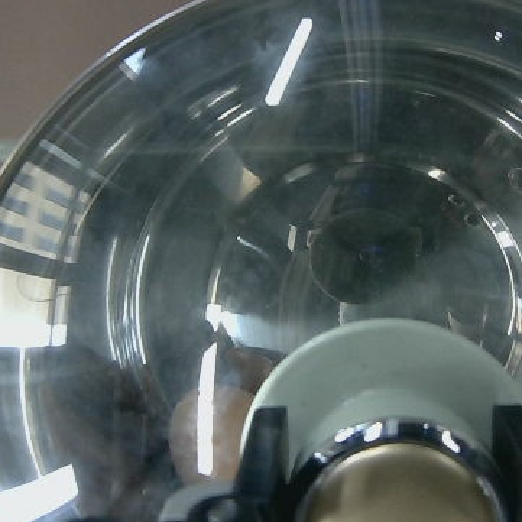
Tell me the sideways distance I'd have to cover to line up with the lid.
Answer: left 1.8 cm
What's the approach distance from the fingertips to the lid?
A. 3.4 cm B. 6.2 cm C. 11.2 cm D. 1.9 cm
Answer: C.
